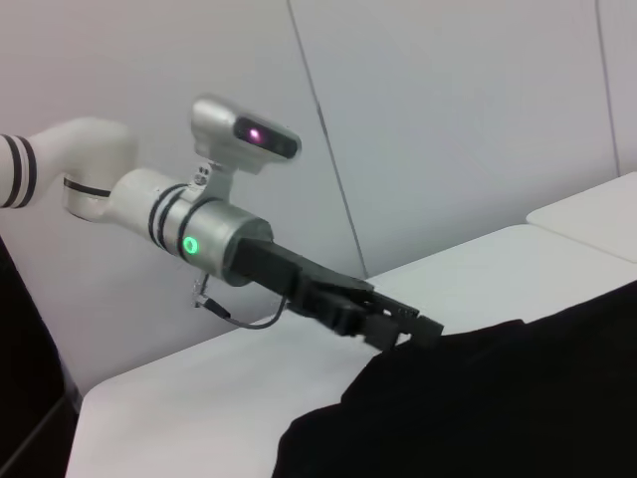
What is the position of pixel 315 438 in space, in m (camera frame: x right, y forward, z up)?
(-0.008, 0.490, -0.160)

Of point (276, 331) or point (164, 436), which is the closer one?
point (164, 436)

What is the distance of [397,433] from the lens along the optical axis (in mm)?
465

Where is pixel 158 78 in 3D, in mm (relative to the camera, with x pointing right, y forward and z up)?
(-195, 713, 191)

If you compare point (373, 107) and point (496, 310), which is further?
point (373, 107)

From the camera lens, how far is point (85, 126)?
1.678ft

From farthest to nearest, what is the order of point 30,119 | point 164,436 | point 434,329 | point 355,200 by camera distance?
point 355,200 > point 30,119 > point 164,436 > point 434,329

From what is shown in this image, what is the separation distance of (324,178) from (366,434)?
0.400 metres

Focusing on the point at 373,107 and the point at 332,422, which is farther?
the point at 373,107

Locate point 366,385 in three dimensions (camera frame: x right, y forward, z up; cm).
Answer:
(3.7, 54.0, -13.0)

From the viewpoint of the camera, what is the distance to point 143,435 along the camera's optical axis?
0.581 metres

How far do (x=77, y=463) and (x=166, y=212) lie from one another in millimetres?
266

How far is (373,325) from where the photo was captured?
0.433 m

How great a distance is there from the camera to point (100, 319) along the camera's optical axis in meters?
0.760

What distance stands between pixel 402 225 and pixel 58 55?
473mm

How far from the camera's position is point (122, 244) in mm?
744

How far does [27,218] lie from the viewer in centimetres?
71.0

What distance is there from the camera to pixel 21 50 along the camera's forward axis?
0.669m

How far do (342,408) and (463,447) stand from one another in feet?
0.388

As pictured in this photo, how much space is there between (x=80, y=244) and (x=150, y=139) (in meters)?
0.152

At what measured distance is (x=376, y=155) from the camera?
31.53 inches

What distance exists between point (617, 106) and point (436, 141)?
0.882 ft

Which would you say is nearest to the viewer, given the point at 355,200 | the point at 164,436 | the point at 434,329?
the point at 434,329
